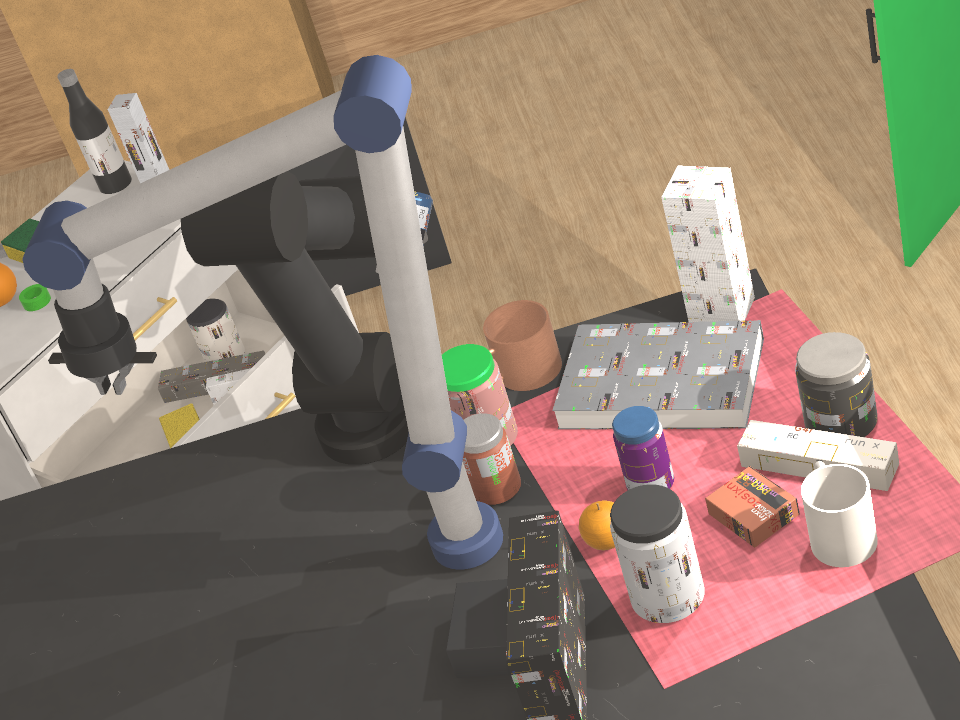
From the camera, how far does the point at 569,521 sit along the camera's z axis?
2.249 m

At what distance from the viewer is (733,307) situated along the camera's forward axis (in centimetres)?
241.7

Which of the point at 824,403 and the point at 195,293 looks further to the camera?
the point at 195,293

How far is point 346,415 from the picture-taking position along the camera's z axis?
240.2 centimetres

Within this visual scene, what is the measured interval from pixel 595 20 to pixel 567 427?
254.5 cm

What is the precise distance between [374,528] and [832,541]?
23.44 inches

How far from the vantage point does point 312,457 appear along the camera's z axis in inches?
96.80

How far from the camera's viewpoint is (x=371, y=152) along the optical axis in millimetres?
1835

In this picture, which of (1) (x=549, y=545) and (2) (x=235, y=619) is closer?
(1) (x=549, y=545)

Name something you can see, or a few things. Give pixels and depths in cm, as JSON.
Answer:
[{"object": "jar", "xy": [642, 448], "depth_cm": 218.3}]

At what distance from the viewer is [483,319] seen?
3892 millimetres

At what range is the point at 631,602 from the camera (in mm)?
2102

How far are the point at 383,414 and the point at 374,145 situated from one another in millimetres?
660

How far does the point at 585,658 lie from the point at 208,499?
63.0 centimetres

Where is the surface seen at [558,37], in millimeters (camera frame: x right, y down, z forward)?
(203, -833, 4702)

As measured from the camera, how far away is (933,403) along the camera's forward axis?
3.377 metres

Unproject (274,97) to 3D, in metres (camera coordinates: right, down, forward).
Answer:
(-0.463, -0.591, 4.097)
